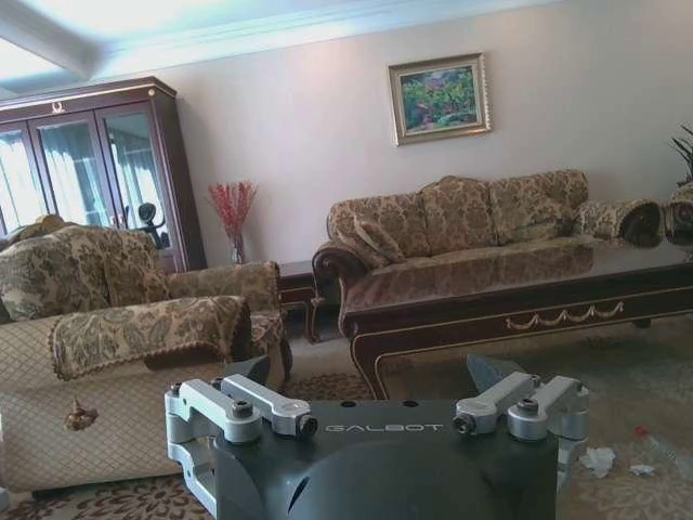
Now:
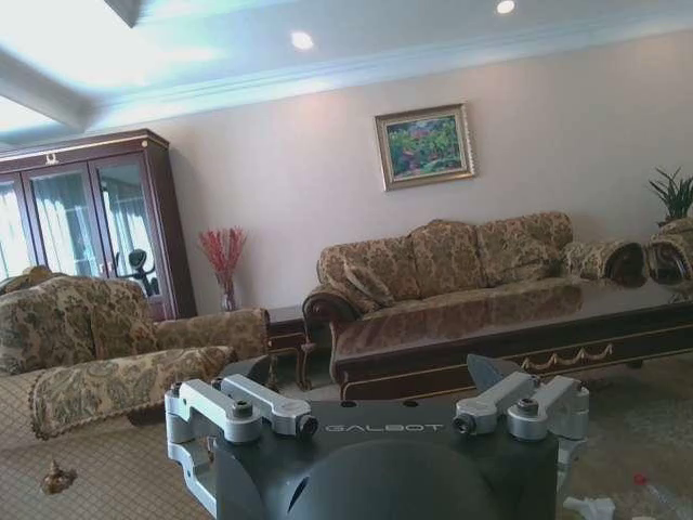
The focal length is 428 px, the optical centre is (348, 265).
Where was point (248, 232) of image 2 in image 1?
[257, 186]
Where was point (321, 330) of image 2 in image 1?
[330, 285]
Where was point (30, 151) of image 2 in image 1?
[36, 99]
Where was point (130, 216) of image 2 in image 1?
[138, 168]
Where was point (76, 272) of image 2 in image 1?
[87, 223]
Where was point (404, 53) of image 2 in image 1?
out of view
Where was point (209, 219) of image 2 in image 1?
[218, 172]
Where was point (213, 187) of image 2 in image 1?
[222, 140]
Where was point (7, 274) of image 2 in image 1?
[19, 222]
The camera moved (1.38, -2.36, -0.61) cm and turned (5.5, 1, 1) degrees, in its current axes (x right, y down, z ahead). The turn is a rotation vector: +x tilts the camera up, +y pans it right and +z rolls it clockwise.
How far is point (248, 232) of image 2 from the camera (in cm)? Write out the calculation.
Match in image 1: (257, 186)
Lens distortion: small
Corrected for the turn = (257, 186) rotated by (-5.5, -1, -1) degrees = (249, 229)
Parallax in y = 229 − 232 = -3 px, too small to triangulate
Estimated depth ≈ 368.3 cm
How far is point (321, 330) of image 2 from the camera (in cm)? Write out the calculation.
Match in image 1: (330, 285)
Lens distortion: small
Corrected for the turn = (330, 285) rotated by (-5.5, -1, -1) degrees = (323, 327)
Parallax in y = 327 − 330 = -3 px, too small to triangulate
Estimated depth ≈ 349.8 cm
